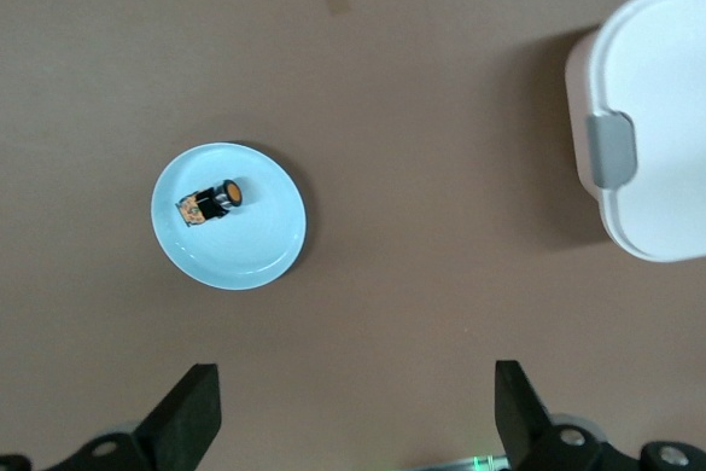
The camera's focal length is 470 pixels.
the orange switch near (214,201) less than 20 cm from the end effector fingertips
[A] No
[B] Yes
A
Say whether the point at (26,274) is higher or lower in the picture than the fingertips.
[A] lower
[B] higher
B
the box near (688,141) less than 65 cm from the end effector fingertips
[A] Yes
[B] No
A
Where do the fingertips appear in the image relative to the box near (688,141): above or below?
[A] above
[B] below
B
